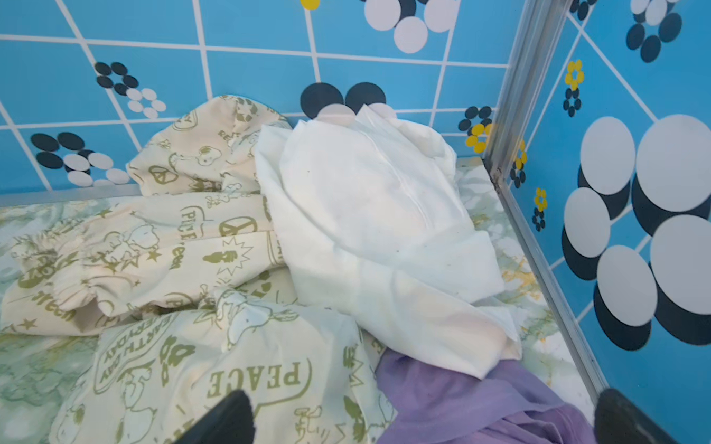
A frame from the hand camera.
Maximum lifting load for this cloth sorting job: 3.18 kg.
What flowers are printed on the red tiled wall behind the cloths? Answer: The wall is blue, not red
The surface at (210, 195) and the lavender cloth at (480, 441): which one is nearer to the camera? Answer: the lavender cloth at (480, 441)
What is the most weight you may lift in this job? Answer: 3.18 kg
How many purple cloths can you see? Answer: One
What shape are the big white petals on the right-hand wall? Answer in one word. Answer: Oval
